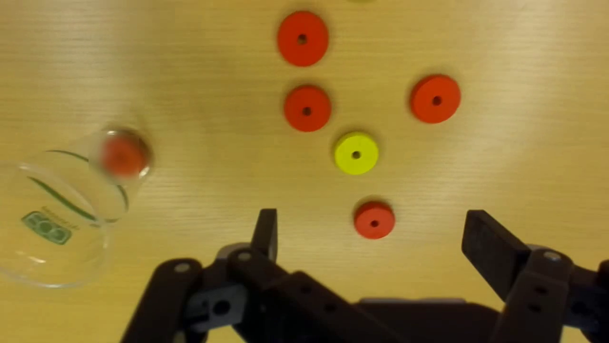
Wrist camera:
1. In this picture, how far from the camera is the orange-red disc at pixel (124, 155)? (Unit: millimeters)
approximately 285 mm
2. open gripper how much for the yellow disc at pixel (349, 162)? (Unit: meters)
approximately 0.036 m
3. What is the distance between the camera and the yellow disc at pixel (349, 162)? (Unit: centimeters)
approximately 29.4 cm
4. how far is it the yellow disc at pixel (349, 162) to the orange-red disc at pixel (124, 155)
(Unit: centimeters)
approximately 18.5 cm
